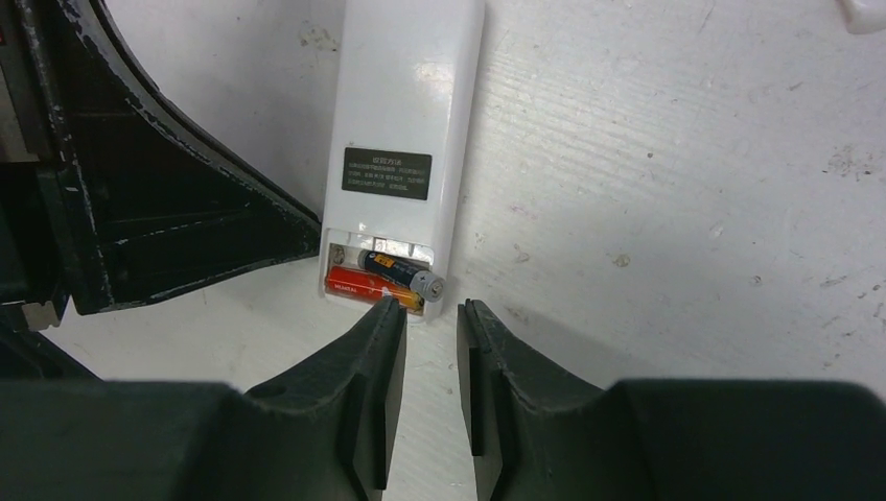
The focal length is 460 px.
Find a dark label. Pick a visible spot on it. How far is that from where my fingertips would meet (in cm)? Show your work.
Where the fingertips would meet: pixel (430, 305), depth ≈ 14.9 cm
Dark label: pixel (382, 172), depth ≈ 17.5 cm
Forward = object depth - fingertip depth = 17.5 - 14.9 = 2.6 cm
Right of the fingertips ≈ -1.9 cm
Down from the fingertips ≈ -4.8 cm
Straight-line distance = √(forward² + right² + down²) = √(2.6² + (-1.9)² + (-4.8)²) = 5.8 cm
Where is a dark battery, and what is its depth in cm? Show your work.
Position in the image: (389, 266)
Edges: (361, 252), (442, 292)
Apparent span = √((442 - 361)² + (292 - 252)²) = 90 px
Actual span ≈ 3.8 cm
Depth = focal length × actual span / apparent span = 460 × 3.8 / 90 = 19.4 cm
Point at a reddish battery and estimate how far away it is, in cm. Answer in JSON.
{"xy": [358, 284], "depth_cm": 18.8}
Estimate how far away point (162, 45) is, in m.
0.23
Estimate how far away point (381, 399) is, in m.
0.10
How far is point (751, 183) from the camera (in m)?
0.15
